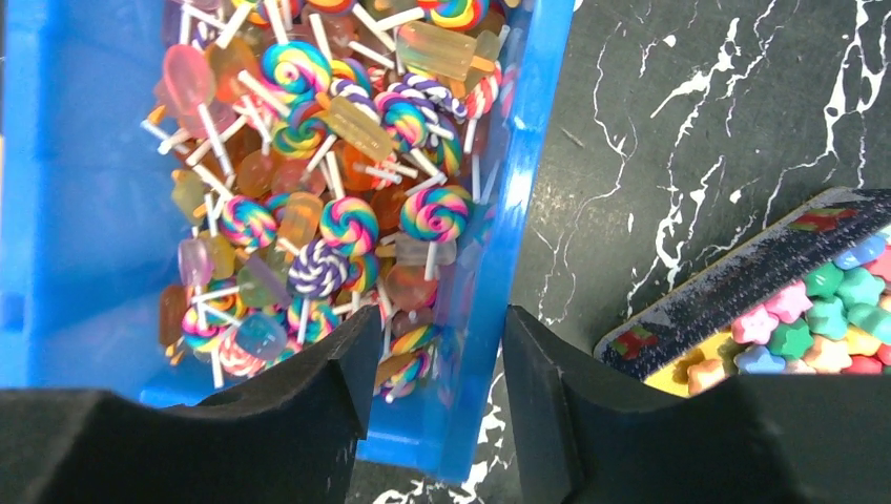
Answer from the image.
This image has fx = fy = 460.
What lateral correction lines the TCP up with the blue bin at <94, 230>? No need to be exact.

5 inches to the left

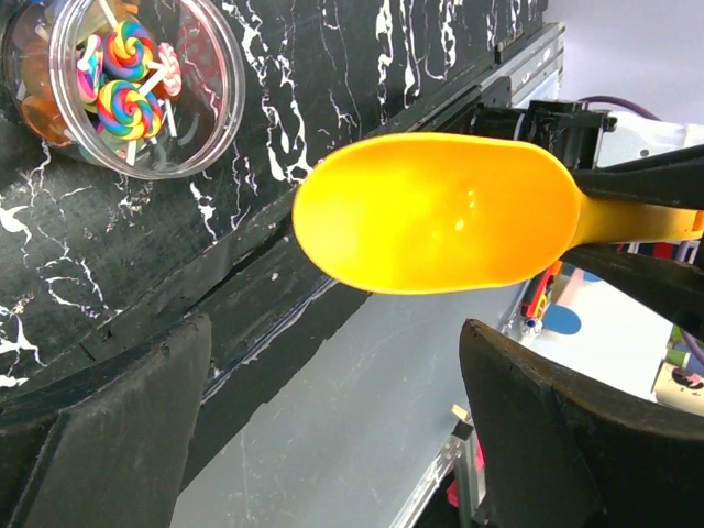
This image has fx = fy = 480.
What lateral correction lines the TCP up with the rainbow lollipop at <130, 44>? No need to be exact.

4 inches to the left

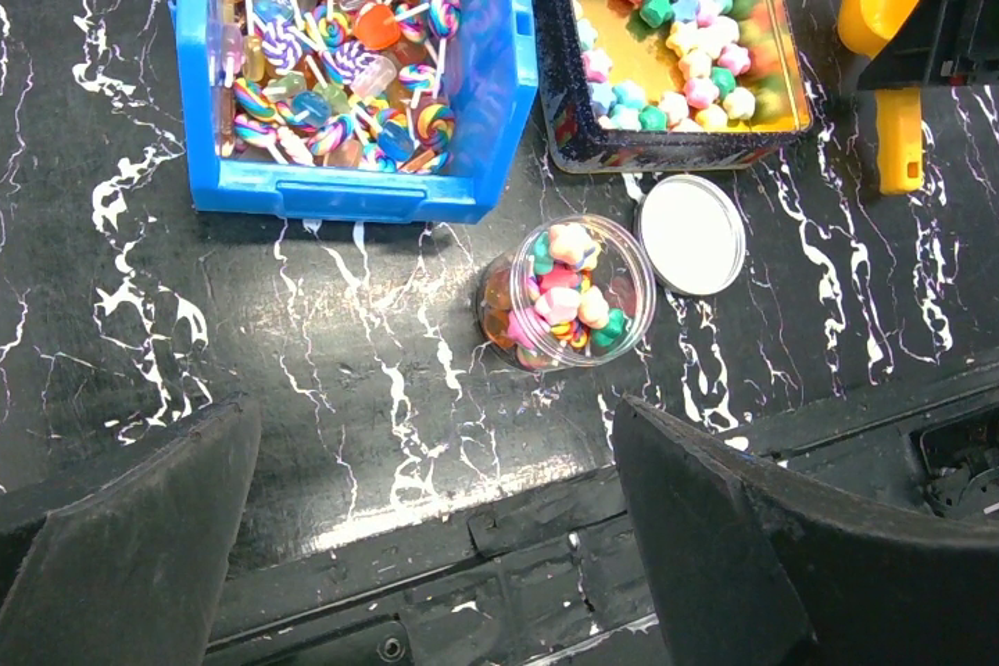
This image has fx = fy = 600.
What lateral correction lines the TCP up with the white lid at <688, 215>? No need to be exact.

7 inches to the right

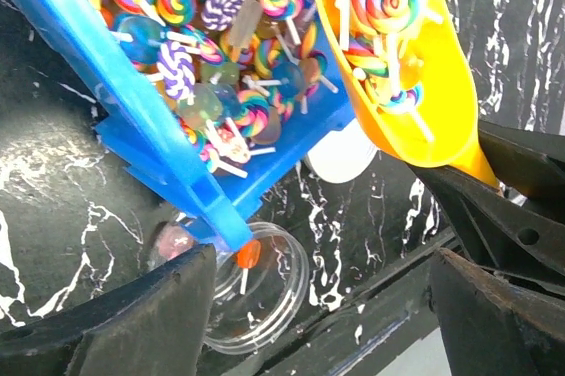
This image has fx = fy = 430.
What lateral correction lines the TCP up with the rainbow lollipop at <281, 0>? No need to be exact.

1 inch to the left

